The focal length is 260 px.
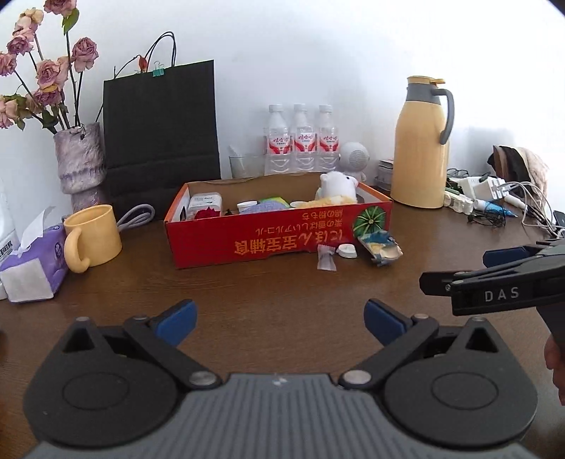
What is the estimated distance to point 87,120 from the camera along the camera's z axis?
493mm

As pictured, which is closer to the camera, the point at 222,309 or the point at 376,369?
the point at 376,369

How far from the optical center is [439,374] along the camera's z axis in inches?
2.09

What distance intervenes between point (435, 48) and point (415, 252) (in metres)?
0.766

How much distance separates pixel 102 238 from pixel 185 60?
0.460 metres

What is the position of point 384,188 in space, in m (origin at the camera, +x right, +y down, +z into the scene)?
(0.295, -0.139, 0.703)

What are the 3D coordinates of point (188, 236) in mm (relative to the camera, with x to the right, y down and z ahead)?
(-121, 0, 329)

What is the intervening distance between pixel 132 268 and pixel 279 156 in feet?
1.345

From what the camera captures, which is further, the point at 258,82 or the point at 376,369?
the point at 258,82

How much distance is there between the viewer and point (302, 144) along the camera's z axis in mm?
605

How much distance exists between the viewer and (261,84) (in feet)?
1.888

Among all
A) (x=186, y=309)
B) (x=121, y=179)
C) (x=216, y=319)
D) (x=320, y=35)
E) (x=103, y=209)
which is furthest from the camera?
(x=320, y=35)

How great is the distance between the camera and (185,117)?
472 mm

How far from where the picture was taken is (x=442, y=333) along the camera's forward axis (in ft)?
0.260

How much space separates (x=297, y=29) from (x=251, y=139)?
33.0 cm

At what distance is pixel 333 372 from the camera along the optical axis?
0.645 ft

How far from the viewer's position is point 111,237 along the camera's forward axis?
372mm

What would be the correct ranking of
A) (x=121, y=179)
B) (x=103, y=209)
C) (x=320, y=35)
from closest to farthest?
(x=103, y=209), (x=121, y=179), (x=320, y=35)

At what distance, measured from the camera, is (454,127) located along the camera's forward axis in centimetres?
73.6

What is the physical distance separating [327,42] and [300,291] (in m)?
0.643

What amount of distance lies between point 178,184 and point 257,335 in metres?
0.400

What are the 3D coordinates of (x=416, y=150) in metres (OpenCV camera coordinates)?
(0.305, -0.195, 0.518)

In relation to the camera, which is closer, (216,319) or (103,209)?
(216,319)
